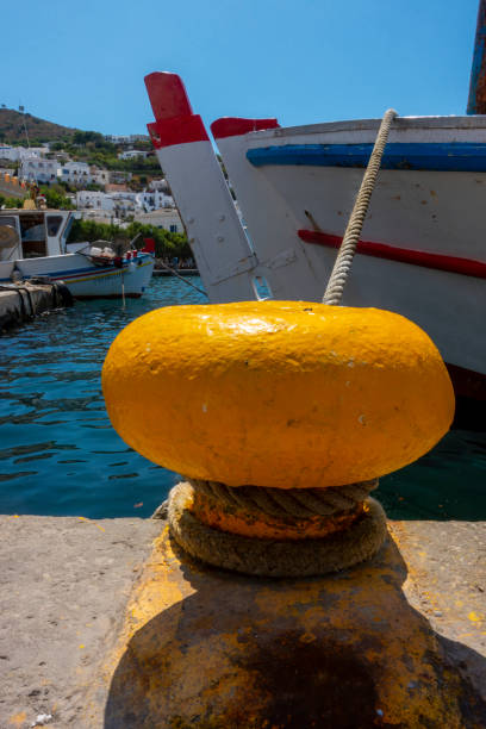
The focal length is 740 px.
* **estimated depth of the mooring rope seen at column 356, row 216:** 3.3m
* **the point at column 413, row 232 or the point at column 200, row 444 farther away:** The point at column 413, row 232
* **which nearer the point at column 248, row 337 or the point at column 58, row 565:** The point at column 248, row 337
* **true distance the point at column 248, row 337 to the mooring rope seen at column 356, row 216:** 1.4m
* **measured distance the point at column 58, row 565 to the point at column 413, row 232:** 3.2m
